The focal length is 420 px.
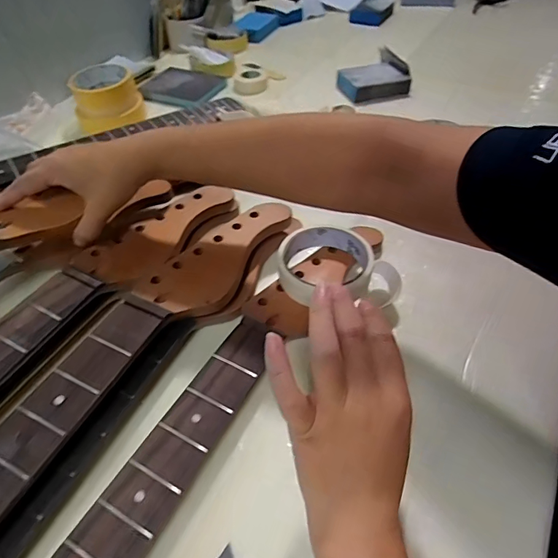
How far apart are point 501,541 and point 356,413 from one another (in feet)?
0.489

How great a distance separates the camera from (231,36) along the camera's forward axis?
81.0cm

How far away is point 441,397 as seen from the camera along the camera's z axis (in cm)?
33.8

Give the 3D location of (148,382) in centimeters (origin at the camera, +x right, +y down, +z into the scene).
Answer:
(-10.2, 8.2, 32.7)

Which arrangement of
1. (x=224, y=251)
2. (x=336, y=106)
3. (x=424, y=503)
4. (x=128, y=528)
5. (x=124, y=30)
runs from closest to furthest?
(x=128, y=528) < (x=424, y=503) < (x=224, y=251) < (x=336, y=106) < (x=124, y=30)

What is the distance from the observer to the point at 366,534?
0.223 m

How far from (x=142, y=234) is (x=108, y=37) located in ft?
1.735

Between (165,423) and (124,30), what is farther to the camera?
(124,30)

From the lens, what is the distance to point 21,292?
0.421m

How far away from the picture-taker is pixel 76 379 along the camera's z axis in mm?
297

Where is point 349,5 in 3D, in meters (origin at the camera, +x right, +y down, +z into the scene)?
(0.151, -0.585, 0.923)

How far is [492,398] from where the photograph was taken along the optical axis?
339 millimetres

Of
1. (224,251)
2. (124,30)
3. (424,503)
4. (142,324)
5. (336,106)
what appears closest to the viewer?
(424,503)

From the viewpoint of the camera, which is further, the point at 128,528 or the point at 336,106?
the point at 336,106

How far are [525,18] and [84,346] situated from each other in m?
1.053

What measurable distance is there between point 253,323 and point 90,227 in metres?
0.166

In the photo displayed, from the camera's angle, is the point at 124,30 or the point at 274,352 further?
the point at 124,30

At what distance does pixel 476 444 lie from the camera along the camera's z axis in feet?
1.032

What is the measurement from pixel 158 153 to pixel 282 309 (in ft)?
0.555

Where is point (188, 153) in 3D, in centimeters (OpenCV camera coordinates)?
(-7.3, -10.2, 34.7)

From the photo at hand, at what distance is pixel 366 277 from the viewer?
37.6 cm

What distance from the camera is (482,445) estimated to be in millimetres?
314

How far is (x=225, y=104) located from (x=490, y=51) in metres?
0.627
